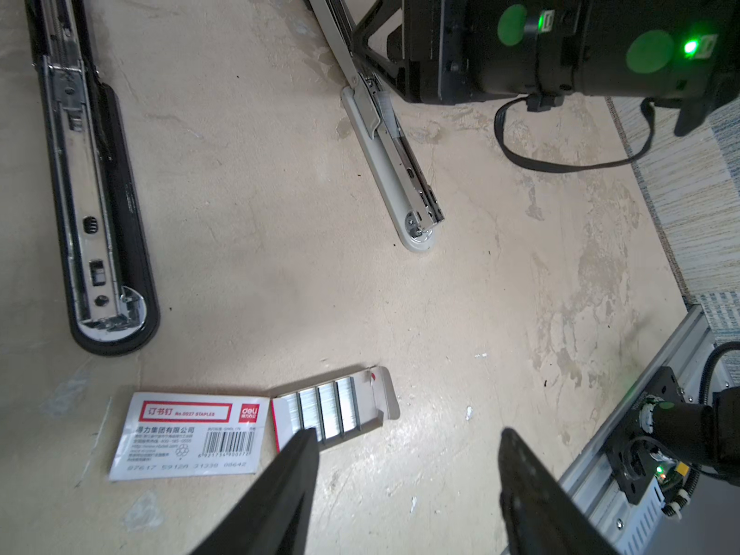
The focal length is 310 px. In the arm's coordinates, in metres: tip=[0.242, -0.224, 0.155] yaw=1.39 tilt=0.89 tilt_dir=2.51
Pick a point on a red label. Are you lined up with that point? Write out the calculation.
Red label: pixel (191, 433)
Spot straight below the gripper: (305, 408)
Gap right in the picture ≈ -0.061 m
Gap up in the picture ≈ -0.009 m
Picture right, in the arm's axes = (cos(yaw), sin(yaw)) = (cos(1.39), sin(1.39)) = (0.180, 0.984)
Picture up, in the arm's axes = (-sin(yaw), cos(yaw)) = (-0.984, 0.180)
Move = gap right × picture right + gap up × picture up = -0.061 × (0.180, 0.984) + (-0.009) × (-0.984, 0.180) = (-0.002, -0.062) m
Target = tip + move = (0.242, -0.224) + (-0.002, -0.062) = (0.240, -0.286) m
Distance to move = √((-0.002)² + (-0.062)²) = 0.062 m
Lined up (within 0.02 m)? 0.062 ≥ 0.02, so no
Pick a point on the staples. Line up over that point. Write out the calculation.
Staples: pixel (325, 408)
Spot straight below the gripper: (305, 408)
Gap right in the picture ≈ 0.013 m
Gap up in the picture ≈ -0.001 m
Picture right, in the arm's axes = (cos(yaw), sin(yaw)) = (cos(1.39), sin(1.39)) = (0.180, 0.984)
Picture up, in the arm's axes = (-sin(yaw), cos(yaw)) = (-0.984, 0.180)
Move = gap right × picture right + gap up × picture up = 0.013 × (0.180, 0.984) + (-0.001) × (-0.984, 0.180) = (0.003, 0.013) m
Target = tip + move = (0.242, -0.224) + (0.003, 0.013) = (0.245, -0.211) m
Distance to move = √(0.003² + 0.013²) = 0.013 m
Already lined up (within 0.02 m)? 0.013 < 0.02, so yes
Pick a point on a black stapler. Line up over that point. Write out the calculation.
Black stapler: pixel (90, 193)
Spot straight below the gripper: (305, 408)
Gap right in the picture ≈ -0.123 m
Gap up in the picture ≈ 0.104 m
Picture right, in the arm's axes = (cos(yaw), sin(yaw)) = (cos(1.39), sin(1.39)) = (0.180, 0.984)
Picture up, in the arm's axes = (-sin(yaw), cos(yaw)) = (-0.984, 0.180)
Move = gap right × picture right + gap up × picture up = -0.123 × (0.180, 0.984) + 0.104 × (-0.984, 0.180) = (-0.124, -0.102) m
Target = tip + move = (0.242, -0.224) + (-0.124, -0.102) = (0.118, -0.326) m
Distance to move = √((-0.124)² + (-0.102)²) = 0.161 m
Already lined up (within 0.02 m)? 0.161 ≥ 0.02, so no
